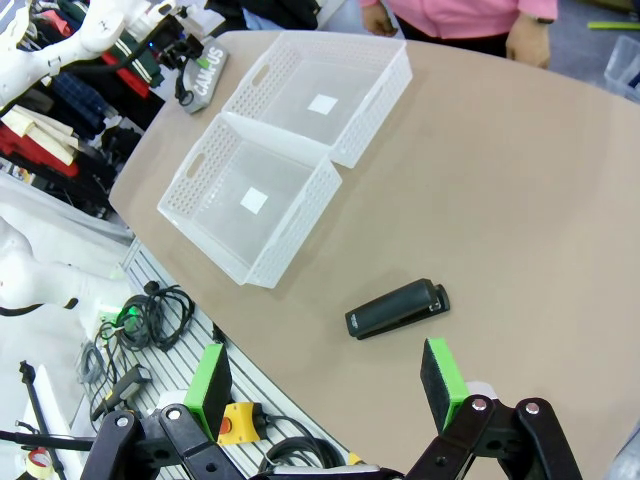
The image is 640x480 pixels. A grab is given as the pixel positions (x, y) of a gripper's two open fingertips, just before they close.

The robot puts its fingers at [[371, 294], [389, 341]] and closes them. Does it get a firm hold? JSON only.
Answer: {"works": true}

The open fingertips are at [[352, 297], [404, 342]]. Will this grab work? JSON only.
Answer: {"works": true}

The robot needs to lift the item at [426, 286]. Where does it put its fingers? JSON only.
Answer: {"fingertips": [[394, 343], [411, 273]]}

